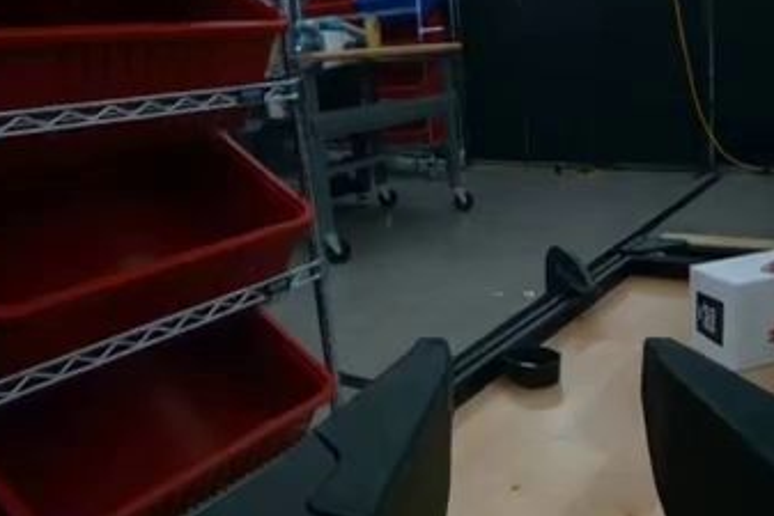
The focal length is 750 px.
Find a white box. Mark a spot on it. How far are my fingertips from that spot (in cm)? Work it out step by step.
Where the fingertips would meet: at (558, 372), depth ≈ 11.0 cm
White box: at (763, 306), depth ≈ 55.7 cm
Forward = object depth − fingertip depth = 55.7 − 11.0 = 44.7 cm
Right of the fingertips ≈ 19.5 cm
Down from the fingertips ≈ 2.8 cm
Total distance = √(forward² + right² + down²) = √(44.7² + 19.5² + 2.8²) = 48.8 cm
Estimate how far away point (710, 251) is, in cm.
80.9
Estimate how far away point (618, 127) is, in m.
4.675
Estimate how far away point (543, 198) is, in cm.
434.7
